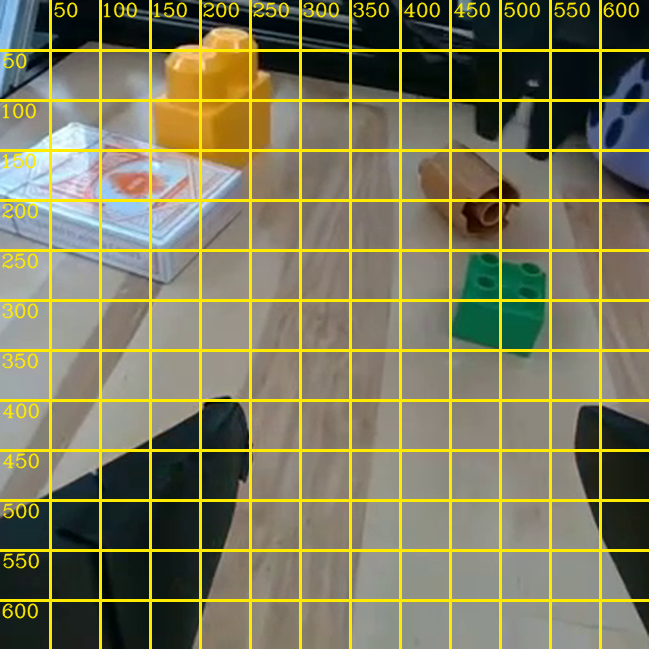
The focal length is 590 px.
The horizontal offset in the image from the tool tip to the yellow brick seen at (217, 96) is 7.5 centimetres left.
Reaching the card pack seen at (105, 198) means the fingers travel 11.3 centimetres left, 2.1 centimetres up and 14.4 centimetres forward.
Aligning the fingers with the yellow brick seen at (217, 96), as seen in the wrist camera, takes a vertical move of 6.0 centimetres up.
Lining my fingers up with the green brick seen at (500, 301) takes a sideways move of 4.2 centimetres right.
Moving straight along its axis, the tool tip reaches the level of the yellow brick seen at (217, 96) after 19.1 centimetres.
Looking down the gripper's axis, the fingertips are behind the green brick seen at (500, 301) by 11.4 centimetres.
